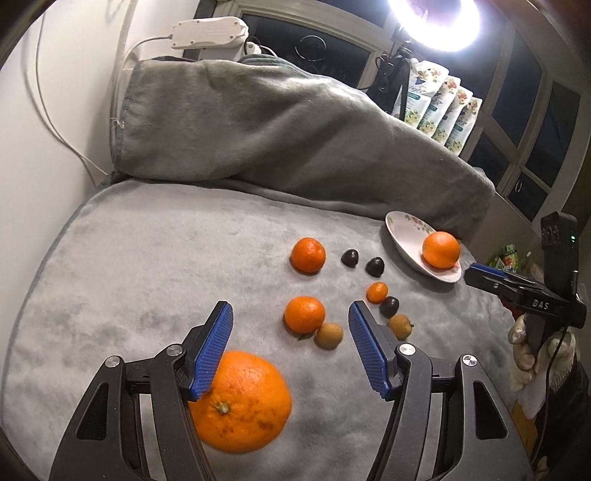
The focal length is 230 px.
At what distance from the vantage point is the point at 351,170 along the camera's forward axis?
0.350 meters

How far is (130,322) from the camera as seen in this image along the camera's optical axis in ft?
0.500

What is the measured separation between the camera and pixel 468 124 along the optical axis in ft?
1.451

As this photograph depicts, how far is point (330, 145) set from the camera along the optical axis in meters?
0.329

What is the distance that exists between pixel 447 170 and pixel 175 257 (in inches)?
19.60

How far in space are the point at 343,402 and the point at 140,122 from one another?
40.6cm

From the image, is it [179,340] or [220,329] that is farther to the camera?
[179,340]

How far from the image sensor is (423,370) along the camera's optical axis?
0.061m

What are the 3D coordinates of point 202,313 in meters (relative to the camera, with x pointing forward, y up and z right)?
(0.186, -0.060, -0.079)

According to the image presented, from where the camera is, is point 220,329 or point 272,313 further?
point 272,313

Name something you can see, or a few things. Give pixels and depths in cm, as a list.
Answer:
- big orange (242, 401): 10.3 cm

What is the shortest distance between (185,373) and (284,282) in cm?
17.9

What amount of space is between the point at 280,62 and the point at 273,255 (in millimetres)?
267

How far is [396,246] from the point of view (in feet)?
1.109

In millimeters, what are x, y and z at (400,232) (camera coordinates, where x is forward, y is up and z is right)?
(390, 25, 205)

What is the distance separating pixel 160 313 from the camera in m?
0.170

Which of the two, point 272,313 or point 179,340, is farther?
point 272,313

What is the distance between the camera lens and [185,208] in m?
0.282
